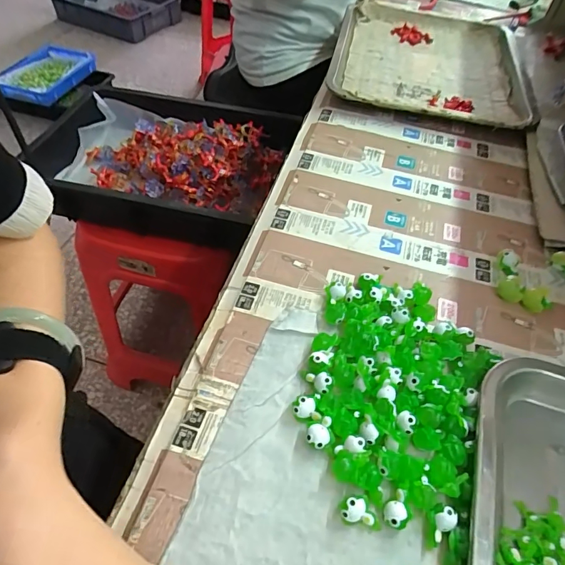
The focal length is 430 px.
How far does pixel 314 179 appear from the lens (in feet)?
1.478

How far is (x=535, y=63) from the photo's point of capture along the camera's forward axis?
2.057ft

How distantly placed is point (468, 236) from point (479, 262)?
1.23 inches

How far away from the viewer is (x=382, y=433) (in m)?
0.275

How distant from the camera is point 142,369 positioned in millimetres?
983

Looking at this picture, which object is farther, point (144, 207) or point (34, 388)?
point (144, 207)

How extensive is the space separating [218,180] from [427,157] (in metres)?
0.398

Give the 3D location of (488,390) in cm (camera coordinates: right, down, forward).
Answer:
(13.9, 7.3, 29.0)

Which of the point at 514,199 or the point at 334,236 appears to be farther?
the point at 514,199

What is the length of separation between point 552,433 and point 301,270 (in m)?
0.218

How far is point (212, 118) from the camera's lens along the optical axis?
868 millimetres

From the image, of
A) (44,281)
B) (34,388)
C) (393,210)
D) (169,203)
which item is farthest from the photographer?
(169,203)

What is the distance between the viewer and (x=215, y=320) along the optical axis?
343 mm

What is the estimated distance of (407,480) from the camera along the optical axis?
257 mm

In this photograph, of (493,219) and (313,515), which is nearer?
(313,515)

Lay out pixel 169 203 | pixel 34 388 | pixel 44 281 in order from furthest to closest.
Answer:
pixel 169 203 > pixel 44 281 > pixel 34 388

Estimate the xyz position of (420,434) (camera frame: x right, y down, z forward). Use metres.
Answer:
(0.090, 0.099, 0.279)

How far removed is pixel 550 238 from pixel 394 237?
0.146 m

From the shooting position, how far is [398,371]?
29.9 cm

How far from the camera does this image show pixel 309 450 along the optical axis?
278 mm

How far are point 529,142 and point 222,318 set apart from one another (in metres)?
0.416

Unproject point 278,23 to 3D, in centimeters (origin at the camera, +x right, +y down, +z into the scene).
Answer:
(-0.8, -56.2, 93.7)

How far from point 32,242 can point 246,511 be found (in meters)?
0.210
